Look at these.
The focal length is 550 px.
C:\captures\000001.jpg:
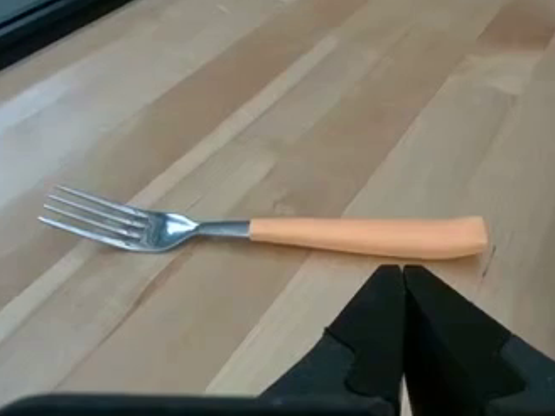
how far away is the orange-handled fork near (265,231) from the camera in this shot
I'd say 249 millimetres.
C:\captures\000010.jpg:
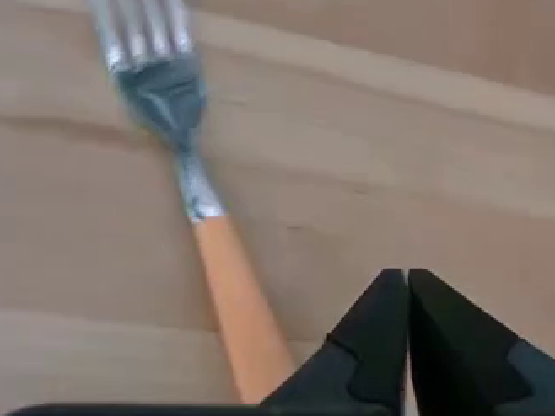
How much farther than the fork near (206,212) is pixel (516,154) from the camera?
Roughly 23 millimetres farther from the camera.
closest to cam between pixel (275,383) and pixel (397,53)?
Pretty sure it's pixel (275,383).
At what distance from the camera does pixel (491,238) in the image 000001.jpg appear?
About 255 millimetres from the camera.
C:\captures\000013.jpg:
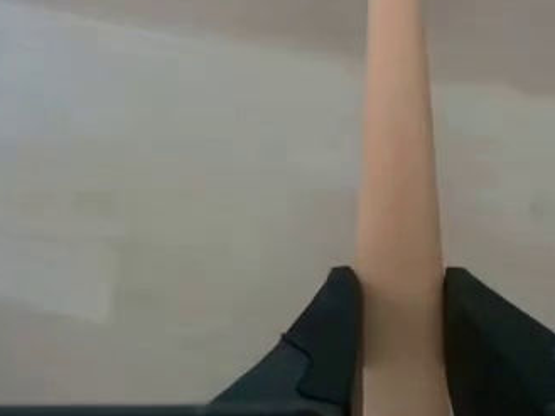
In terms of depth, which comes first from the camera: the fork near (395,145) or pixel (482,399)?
Pixel (482,399) is nearer the lens.
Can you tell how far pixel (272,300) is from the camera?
About 159 millimetres.
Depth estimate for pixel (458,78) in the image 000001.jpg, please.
Around 350 millimetres.
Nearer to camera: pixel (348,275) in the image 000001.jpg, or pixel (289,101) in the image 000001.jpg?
That's pixel (348,275) in the image 000001.jpg.
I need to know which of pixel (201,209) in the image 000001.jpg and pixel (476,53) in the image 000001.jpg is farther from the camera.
pixel (476,53) in the image 000001.jpg
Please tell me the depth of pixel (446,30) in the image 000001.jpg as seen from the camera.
It's about 392 millimetres away.
